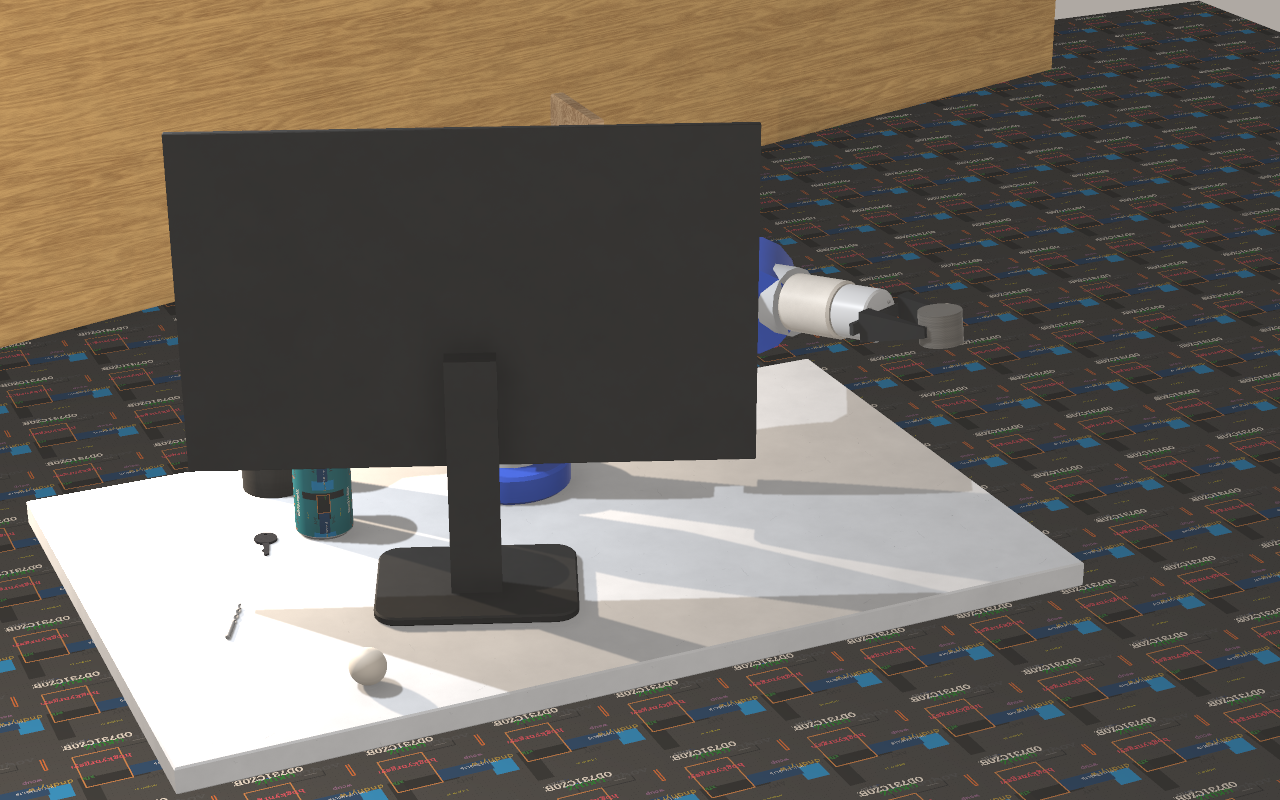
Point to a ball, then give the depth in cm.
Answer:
(367, 666), 260.6 cm

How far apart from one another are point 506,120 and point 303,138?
4109 millimetres

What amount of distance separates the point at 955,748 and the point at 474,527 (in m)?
1.761

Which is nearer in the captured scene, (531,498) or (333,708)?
(333,708)

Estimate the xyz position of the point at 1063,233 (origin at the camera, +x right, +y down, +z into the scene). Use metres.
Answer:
(1.087, -0.428, 6.633)

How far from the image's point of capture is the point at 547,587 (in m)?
2.803

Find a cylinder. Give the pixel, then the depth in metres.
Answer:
[941,325], 2.936 metres

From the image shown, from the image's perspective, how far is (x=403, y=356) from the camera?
270.7cm

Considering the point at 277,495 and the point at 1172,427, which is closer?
the point at 277,495

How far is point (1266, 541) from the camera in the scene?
501.5cm

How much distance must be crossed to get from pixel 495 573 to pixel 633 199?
17.35 inches

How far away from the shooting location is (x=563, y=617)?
274.9cm

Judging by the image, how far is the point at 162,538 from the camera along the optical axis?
2937mm

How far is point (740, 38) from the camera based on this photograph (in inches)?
280.66

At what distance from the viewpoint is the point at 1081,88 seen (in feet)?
25.650

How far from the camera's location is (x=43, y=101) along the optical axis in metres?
5.821

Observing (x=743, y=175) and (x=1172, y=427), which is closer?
(x=743, y=175)

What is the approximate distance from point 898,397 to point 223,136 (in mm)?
3228

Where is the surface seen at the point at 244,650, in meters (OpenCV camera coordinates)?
(-0.413, 0.261, 2.697)
